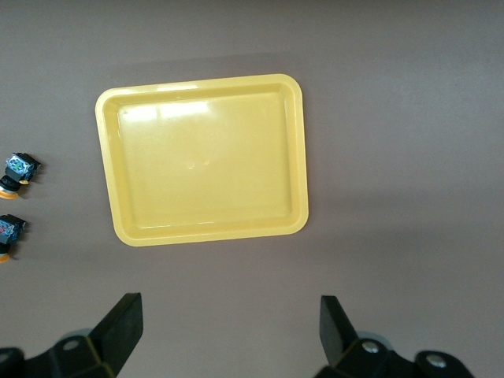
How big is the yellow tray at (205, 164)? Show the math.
Actual size ≈ 33.1 cm
Edge pixels: (105, 169), (304, 151)
Size in the image = sqrt((304 - 105)^2 + (169 - 151)^2) = 200 px
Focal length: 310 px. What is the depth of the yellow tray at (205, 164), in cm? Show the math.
Depth = focal length * actual size / size in the image = 310 * 33.1 / 200 = 51.3 cm
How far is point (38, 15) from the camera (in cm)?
48.9
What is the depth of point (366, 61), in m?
0.504
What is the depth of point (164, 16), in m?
0.490
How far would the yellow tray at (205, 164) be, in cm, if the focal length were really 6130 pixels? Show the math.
Depth = focal length * actual size / size in the image = 6130 * 33.1 / 200 = 1014.5 cm
